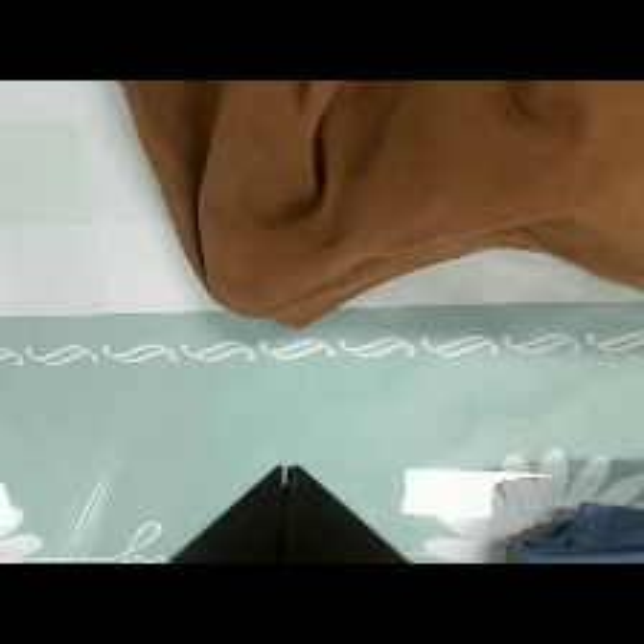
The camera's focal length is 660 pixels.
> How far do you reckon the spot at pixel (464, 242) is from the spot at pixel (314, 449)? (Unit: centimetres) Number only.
12.7
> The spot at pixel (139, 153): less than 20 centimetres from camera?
no
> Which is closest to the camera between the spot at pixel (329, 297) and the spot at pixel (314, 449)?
spot at pixel (329, 297)
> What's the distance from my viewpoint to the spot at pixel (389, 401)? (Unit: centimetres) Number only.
32.6
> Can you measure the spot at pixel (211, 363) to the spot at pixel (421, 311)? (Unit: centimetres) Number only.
10.3
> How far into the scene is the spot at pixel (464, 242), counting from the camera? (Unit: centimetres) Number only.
28.3
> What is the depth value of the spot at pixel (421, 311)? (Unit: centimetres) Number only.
30.6
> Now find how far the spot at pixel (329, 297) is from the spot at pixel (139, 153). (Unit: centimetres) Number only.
10.1
